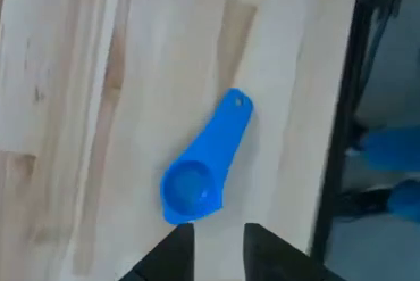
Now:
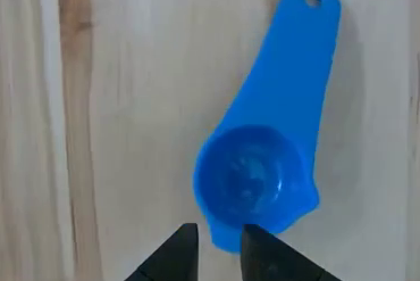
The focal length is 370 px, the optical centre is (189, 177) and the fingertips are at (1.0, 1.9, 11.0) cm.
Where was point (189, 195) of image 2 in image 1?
[154, 190]
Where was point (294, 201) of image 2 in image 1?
[210, 204]
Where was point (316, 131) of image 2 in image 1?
[227, 171]
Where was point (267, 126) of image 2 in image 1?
[203, 163]
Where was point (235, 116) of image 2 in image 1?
[188, 154]
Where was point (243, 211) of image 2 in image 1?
[182, 204]
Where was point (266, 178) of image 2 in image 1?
[197, 189]
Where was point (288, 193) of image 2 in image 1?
[208, 199]
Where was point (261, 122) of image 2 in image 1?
[200, 160]
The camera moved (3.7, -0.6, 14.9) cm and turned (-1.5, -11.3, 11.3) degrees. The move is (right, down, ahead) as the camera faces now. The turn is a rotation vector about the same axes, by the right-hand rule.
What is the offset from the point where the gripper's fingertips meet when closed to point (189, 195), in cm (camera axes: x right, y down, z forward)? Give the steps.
In image 1: (154, 190)
Lens distortion: small
Corrected for the turn = (154, 190) rotated by (1.5, 11.3, -11.3) degrees = (229, 180)
Disparity in x = 229 - 189 = 40 px
Pixels from centre = 229 - 189 = 40 px
Depth = (focal length × move right - pixels from centre × move ahead) / disparity = (370 × 3.7 - 40 × 14.9) / 40 = (1369 - 596) / 40 = 773 / 40 = 19.3 cm
Right of the camera = (x - centre x) × depth / focal length = (189 - 189) × 19.3 / 370 = 0.0 cm
Down from the camera = (y - centre y) × depth / focal length = (195 - 177) × 19.3 / 370 = 0.9 cm
From the fingertips = (right, down, depth) - fingertips = (0.0, 0.9, 19.3) - (1.0, 1.9, 11.0) = (-1.0, -1.0, 8.3) cm
Between the fingers? no
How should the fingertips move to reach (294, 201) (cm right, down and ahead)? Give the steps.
In image 1: (210, 204)
Lens distortion: small
Corrected for the turn = (210, 204) rotated by (1.5, 11.3, -11.3) degrees = (289, 183)
Disparity in y = 183 - 201 = -18 px
Pixels from centre = 183 - 177 = 6 px
Depth = (focal length × move down - pixels from centre × move ahead) / disparity = (370 × (-0.6) - 6 × 14.9) / (-18) = (-222 - 89.4) / (-18) = -311.4 / (-18) = 17.3 cm
Right of the camera = (x - centre x) × depth / focal length = (294 - 189) × 17.3 / 370 = 4.9 cm
Down from the camera = (y - centre y) × depth / focal length = (201 - 177) × 17.3 / 370 = 1.1 cm
From the fingertips = (right, down, depth) - fingertips = (4.9, 1.1, 17.3) - (1.0, 1.9, 11.0) = (3.9, -0.8, 6.3) cm
Between the fingers? no
